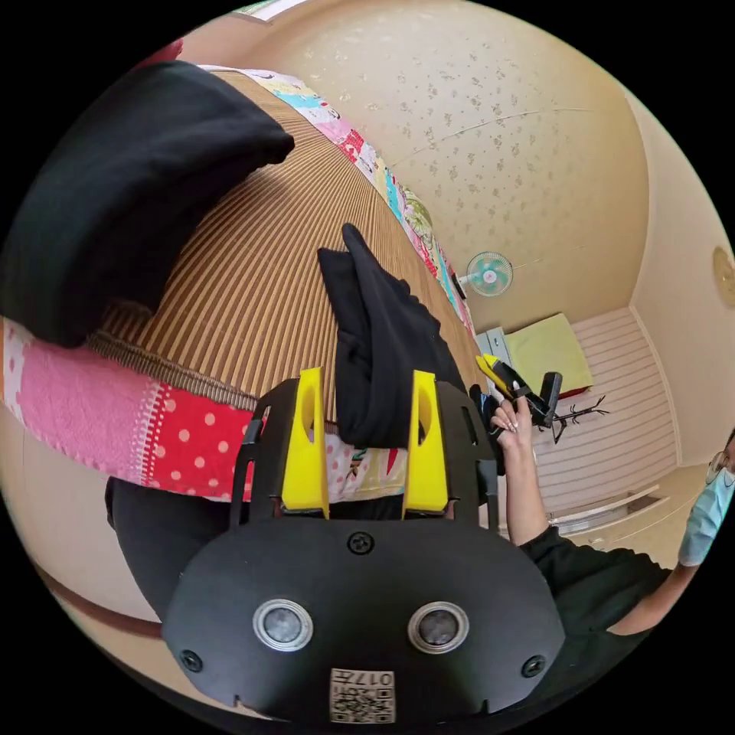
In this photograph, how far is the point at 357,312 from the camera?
1.174ft

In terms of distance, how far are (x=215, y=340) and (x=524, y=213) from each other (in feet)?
8.550

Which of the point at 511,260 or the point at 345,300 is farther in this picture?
the point at 511,260

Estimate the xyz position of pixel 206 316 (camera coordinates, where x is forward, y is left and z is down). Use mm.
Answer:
(180, 167, -60)

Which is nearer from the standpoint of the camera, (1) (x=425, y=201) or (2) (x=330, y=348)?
(2) (x=330, y=348)

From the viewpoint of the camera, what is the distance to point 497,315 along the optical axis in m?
2.779

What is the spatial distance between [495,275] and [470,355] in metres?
1.058

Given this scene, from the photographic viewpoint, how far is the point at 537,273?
2.015 m

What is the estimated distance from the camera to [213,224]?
0.194 metres

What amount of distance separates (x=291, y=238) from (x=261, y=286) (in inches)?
4.85

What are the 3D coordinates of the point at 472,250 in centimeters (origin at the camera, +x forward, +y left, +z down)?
(195.2, -110.6, -133.6)

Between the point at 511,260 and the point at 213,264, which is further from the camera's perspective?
the point at 511,260

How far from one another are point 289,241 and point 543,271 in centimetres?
300.7

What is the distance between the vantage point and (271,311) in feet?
0.806

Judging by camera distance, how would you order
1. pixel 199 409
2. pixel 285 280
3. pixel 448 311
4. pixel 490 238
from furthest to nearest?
pixel 490 238 > pixel 448 311 > pixel 285 280 > pixel 199 409

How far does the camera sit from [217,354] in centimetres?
18.4

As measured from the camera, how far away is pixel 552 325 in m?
2.534

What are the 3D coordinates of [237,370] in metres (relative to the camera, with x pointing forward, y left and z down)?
(0.199, 0.135, -0.004)

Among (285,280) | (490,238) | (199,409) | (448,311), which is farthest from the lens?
(490,238)

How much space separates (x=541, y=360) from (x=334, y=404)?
11.125ft

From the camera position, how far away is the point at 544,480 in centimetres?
225.6

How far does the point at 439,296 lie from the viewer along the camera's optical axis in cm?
115.9

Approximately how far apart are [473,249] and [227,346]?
99.27 inches
